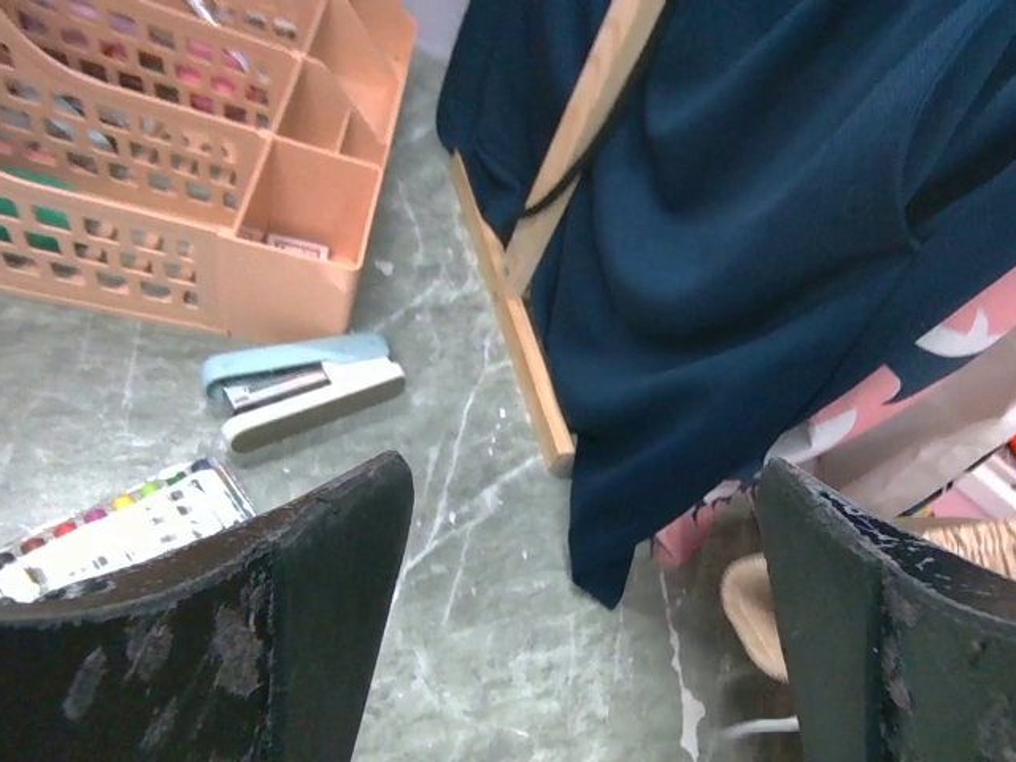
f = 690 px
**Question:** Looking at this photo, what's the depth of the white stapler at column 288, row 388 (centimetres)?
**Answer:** approximately 38.3 centimetres

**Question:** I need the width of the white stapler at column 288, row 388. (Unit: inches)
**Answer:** approximately 1.9 inches

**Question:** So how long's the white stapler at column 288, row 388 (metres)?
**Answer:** approximately 0.092 metres

